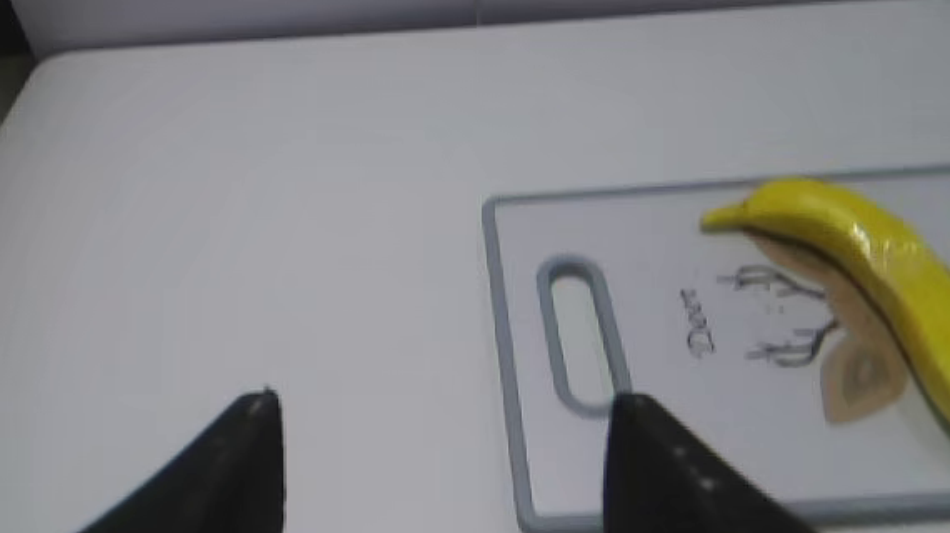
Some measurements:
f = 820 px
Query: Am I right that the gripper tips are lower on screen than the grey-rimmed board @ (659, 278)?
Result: yes
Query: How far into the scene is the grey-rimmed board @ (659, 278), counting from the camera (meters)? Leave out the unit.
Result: 0.490
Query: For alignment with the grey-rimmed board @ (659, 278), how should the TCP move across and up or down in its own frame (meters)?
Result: right by 0.134 / down by 0.122
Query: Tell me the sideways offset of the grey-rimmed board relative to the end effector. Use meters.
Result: right by 0.134
